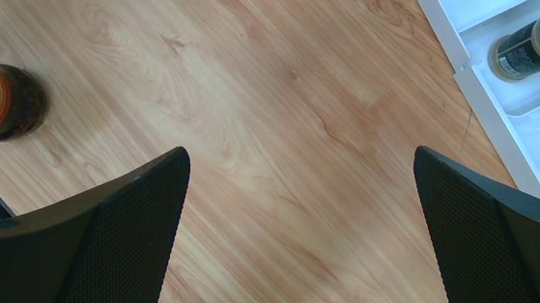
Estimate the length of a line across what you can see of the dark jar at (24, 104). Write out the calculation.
Actual size ≈ 5.4 cm
Endpoints: (24, 71), (24, 134)
Size in the image = 134 − 71 = 63 px
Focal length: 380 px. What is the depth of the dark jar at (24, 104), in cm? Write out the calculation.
Distance from the camera = focal length × actual size / size in the image = 380 × 5.4 / 63 = 32.6 cm
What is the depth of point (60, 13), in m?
0.341
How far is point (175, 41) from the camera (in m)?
0.337
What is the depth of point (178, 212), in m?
0.135
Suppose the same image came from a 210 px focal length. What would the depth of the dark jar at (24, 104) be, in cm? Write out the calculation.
Distance from the camera = focal length × actual size / size in the image = 210 × 5.4 / 63 = 18.0 cm
